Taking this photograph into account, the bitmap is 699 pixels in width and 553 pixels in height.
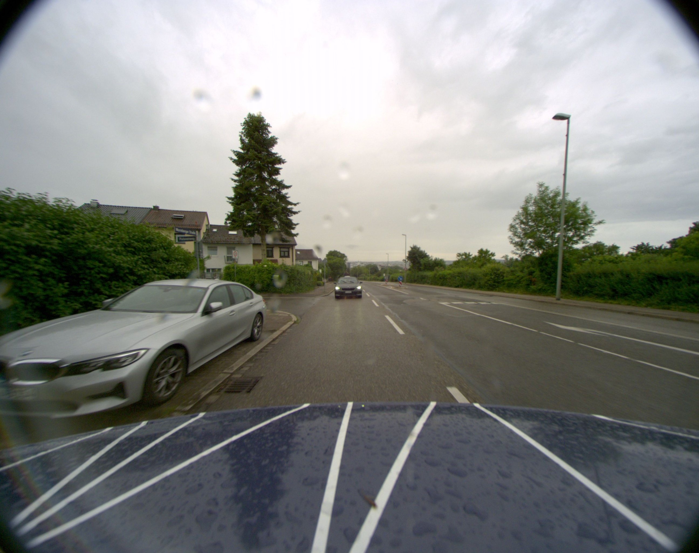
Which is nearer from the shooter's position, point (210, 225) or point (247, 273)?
point (247, 273)

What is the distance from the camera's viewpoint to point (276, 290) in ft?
61.5

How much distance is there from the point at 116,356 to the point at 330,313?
28.5 ft

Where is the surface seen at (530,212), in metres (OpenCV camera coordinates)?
(12.86, -4.77, 17.56)

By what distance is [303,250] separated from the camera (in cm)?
7090

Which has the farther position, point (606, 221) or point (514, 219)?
point (514, 219)

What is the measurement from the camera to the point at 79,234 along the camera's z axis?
641 centimetres

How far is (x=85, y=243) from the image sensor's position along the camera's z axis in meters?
5.93

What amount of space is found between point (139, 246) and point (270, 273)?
10289mm

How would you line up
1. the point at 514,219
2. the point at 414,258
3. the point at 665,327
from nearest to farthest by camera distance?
the point at 665,327, the point at 514,219, the point at 414,258

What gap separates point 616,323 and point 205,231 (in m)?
39.4

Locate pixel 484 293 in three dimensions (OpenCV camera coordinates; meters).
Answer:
(11.66, 1.23, 21.38)

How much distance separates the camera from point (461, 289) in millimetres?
27570

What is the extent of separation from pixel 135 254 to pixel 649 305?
20.4m

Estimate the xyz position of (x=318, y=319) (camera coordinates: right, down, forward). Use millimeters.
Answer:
(-1298, 1567, 9677)

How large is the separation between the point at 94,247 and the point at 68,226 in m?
0.73

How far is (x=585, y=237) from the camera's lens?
15029 millimetres

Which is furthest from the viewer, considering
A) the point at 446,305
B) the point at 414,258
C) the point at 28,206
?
the point at 414,258

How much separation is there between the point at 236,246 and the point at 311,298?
1909 centimetres

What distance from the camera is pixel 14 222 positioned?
531 cm

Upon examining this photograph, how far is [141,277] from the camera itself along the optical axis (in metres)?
7.42

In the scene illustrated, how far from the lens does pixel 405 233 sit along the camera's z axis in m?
51.3

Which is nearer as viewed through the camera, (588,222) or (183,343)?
(183,343)
